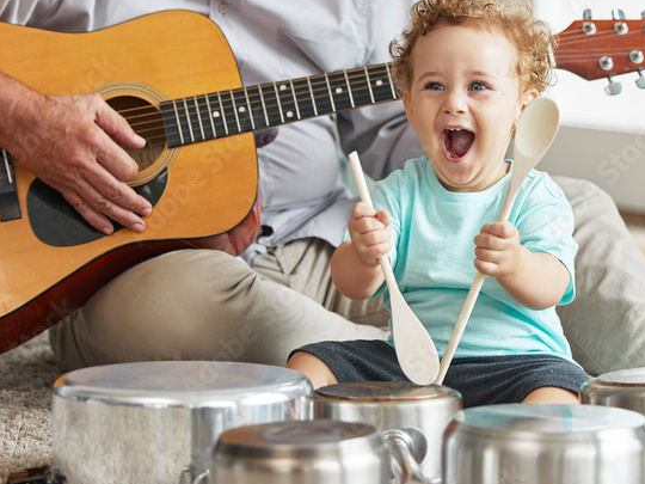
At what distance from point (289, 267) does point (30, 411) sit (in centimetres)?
33

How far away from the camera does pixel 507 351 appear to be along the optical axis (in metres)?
1.00

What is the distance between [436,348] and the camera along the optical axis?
100cm

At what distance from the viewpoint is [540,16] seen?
3.22m

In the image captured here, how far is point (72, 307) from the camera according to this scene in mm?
1255

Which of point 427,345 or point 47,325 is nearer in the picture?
point 427,345

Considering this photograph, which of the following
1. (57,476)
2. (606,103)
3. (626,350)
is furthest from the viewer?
(606,103)

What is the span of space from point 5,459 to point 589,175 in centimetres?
241

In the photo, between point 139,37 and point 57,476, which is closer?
point 57,476

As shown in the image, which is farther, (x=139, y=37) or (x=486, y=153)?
(x=139, y=37)

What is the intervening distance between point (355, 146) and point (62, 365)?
1.46 ft

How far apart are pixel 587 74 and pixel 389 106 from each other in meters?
0.30

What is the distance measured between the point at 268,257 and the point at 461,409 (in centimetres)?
49

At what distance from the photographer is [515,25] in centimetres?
99

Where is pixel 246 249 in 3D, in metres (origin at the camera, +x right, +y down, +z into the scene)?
(-0.09, 0.01, 1.33)

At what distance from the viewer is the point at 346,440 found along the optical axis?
0.72 meters

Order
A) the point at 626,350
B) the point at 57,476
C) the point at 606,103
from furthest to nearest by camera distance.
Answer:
the point at 606,103
the point at 626,350
the point at 57,476

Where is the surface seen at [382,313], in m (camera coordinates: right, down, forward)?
(0.07, 0.08, 1.33)

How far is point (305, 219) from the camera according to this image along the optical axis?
4.64 feet

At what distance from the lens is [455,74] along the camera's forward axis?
3.18 ft

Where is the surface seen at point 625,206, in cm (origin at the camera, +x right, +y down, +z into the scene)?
(79, -9, 306)

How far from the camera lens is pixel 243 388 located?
0.83 meters

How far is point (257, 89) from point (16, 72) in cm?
26
